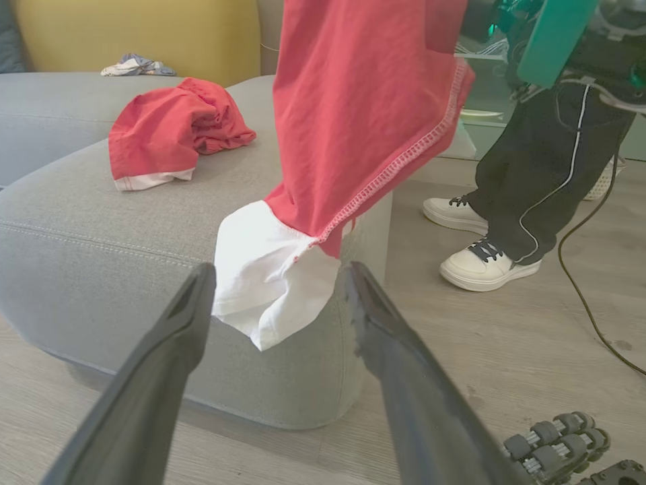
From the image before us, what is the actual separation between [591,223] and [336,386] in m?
1.178

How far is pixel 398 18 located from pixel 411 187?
1192mm

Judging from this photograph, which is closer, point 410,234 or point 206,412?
point 206,412

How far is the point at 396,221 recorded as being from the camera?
3.573 ft

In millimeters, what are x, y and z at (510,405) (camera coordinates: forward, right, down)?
(601, 322, 282)

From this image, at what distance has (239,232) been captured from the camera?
240 millimetres

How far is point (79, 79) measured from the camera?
98.5 cm

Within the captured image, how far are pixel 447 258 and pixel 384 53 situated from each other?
853 mm

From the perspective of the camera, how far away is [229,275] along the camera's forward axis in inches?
9.27

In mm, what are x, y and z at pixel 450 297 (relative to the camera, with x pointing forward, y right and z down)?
(820, 300, 130)

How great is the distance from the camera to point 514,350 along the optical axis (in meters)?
0.702

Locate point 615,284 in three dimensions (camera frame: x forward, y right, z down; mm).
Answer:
(893, 745, 107)

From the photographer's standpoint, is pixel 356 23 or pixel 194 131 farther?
pixel 194 131

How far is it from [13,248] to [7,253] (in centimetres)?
1.5

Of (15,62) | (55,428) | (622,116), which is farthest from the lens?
(15,62)

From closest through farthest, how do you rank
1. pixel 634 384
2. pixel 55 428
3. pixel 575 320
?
pixel 55 428 < pixel 634 384 < pixel 575 320

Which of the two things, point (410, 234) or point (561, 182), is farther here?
point (410, 234)

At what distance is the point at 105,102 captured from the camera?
79.8cm

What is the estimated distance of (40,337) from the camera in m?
0.444

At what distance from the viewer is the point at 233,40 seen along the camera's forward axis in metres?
1.147

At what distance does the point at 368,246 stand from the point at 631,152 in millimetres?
1968

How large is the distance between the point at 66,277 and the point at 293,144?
33.6 centimetres

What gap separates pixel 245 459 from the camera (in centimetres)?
48.7
